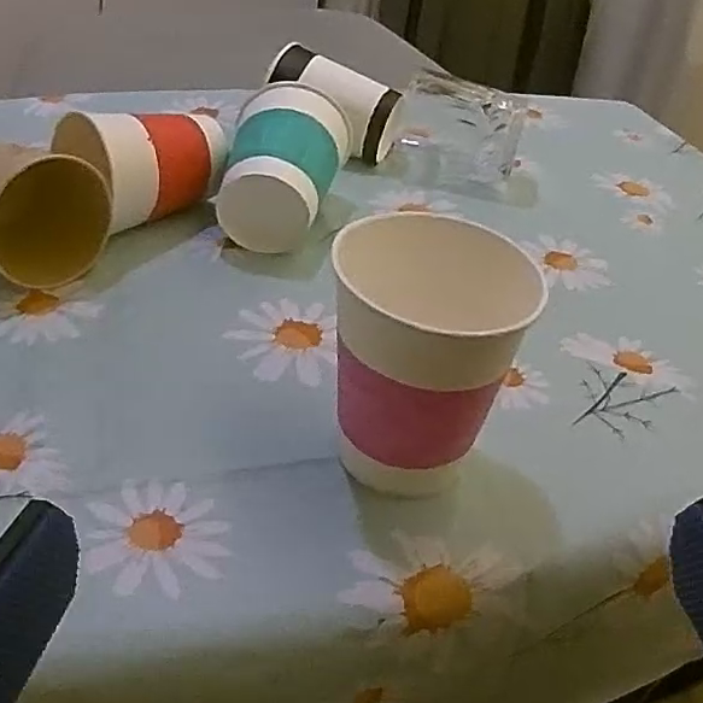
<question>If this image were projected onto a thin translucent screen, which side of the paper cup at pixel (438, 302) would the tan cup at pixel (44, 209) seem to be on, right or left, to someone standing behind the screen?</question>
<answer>Right</answer>
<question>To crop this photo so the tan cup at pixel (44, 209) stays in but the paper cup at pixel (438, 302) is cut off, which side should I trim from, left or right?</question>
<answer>Right</answer>
